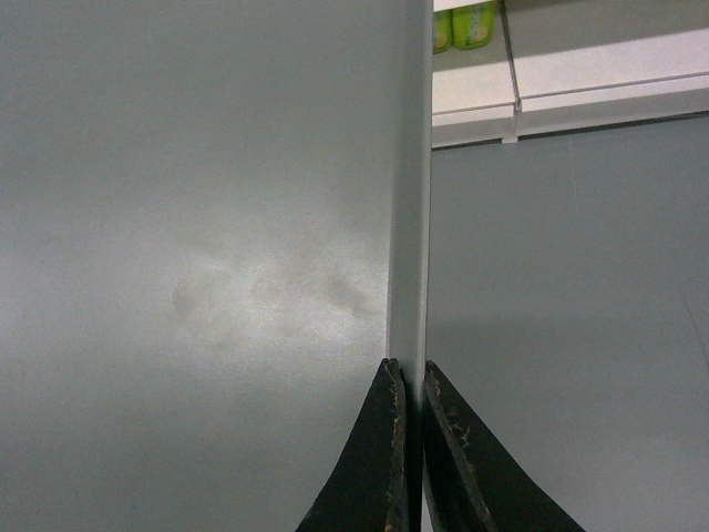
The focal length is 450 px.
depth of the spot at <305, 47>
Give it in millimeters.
Approximately 127 millimeters.
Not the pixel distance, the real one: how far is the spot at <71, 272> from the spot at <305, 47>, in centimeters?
9.2 centimeters or so.
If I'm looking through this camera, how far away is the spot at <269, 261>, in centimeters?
Around 11.6 centimeters.
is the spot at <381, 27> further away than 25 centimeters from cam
No.
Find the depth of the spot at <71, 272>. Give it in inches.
Looks like 4.9 inches.
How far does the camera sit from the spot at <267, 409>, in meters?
0.109 meters from the camera.
